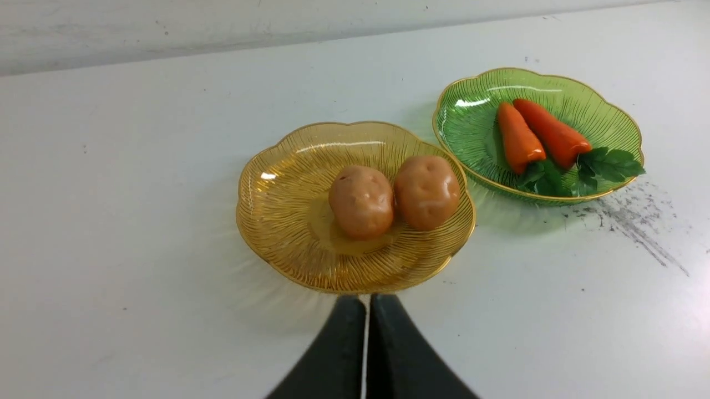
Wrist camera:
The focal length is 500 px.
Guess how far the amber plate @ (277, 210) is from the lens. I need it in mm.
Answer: Approx. 537 mm.
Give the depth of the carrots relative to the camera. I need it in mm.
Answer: Approx. 599 mm.
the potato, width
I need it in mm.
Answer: Approx. 64 mm.
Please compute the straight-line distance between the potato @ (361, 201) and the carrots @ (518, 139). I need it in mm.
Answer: Approx. 235 mm.
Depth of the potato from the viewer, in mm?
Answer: Approx. 480 mm.
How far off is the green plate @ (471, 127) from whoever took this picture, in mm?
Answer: Approx. 653 mm.
